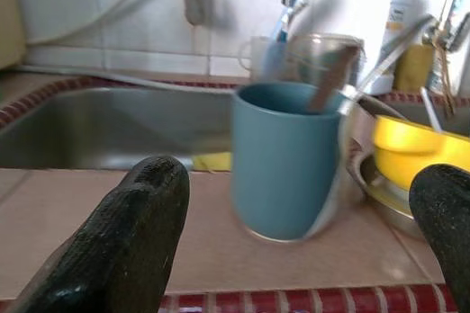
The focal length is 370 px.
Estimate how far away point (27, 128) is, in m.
0.46
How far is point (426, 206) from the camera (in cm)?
9.4
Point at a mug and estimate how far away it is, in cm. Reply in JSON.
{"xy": [283, 161], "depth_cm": 21.4}
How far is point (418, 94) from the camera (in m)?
0.71
